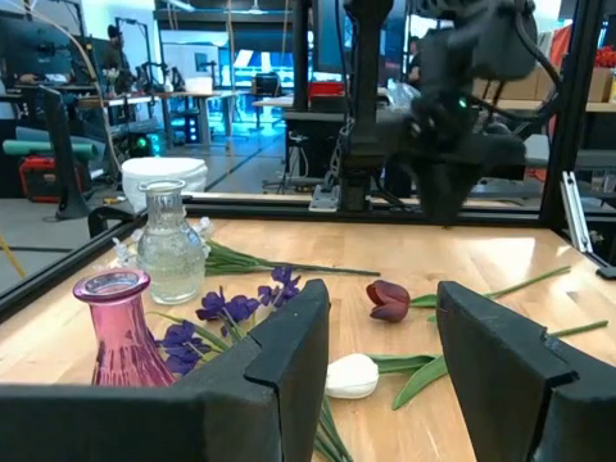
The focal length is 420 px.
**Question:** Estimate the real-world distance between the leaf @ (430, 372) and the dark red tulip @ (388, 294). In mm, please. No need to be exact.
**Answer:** 105

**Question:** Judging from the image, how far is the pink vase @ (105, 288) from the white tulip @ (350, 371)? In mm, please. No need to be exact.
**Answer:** 192

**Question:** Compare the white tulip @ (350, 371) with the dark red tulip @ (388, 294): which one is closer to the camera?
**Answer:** white tulip

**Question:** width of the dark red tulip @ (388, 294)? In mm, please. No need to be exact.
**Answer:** 44

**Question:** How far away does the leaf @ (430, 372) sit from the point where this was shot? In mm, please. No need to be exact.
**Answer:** 356

